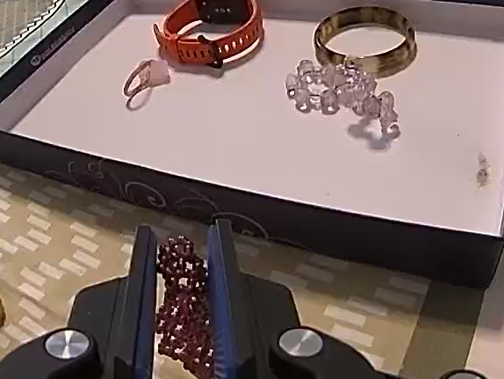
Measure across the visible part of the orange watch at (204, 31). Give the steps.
Real size ≈ 7.2 cm
Opposite edges: (165, 55), (257, 1)
Size in pixels = √((257 - 165)² + (55 - 1)²) = 107 px
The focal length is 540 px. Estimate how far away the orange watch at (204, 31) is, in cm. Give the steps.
Depth = focal length · real size / size in pixels = 540 · 7.2 / 107 = 36.3 cm
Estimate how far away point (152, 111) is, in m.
0.317
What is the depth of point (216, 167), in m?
0.266
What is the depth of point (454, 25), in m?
0.295
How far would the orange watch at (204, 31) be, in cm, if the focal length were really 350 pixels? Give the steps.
Depth = focal length · real size / size in pixels = 350 · 7.2 / 107 = 23.6 cm
